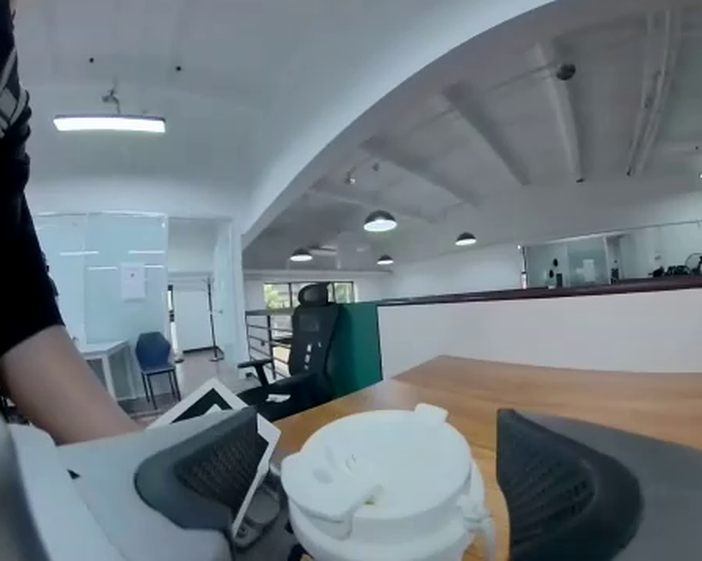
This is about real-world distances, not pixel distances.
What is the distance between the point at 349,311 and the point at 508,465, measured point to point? About 55.8 inches.
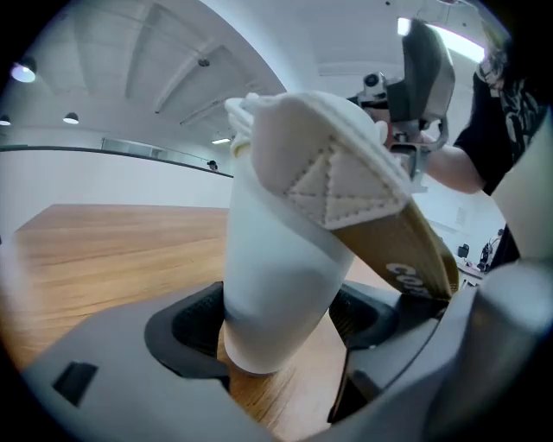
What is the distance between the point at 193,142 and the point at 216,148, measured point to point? About 45.5 inches.
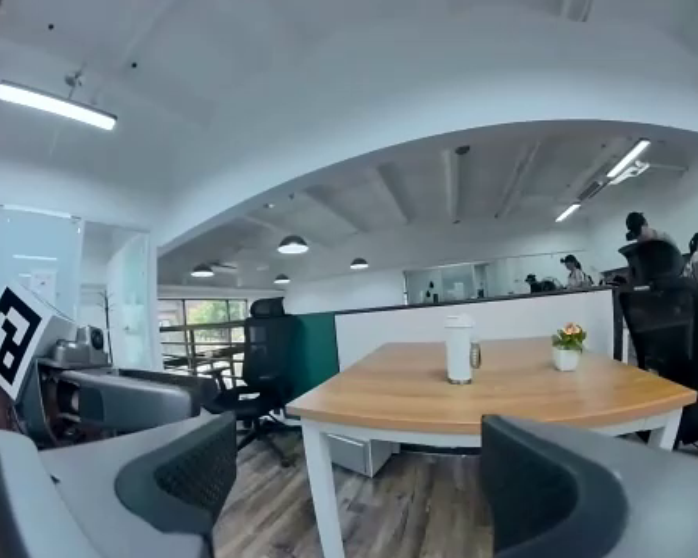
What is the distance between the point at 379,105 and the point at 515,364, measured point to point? About 81.6 inches.
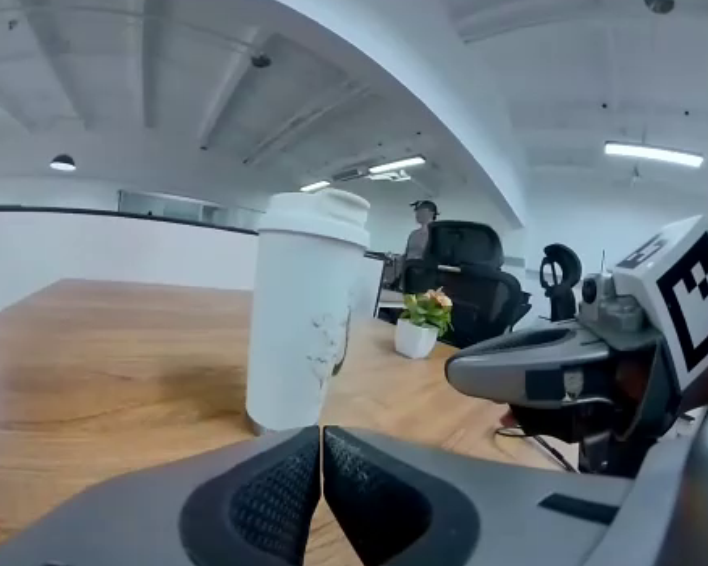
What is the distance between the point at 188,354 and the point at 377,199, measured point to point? About 222.7 inches.
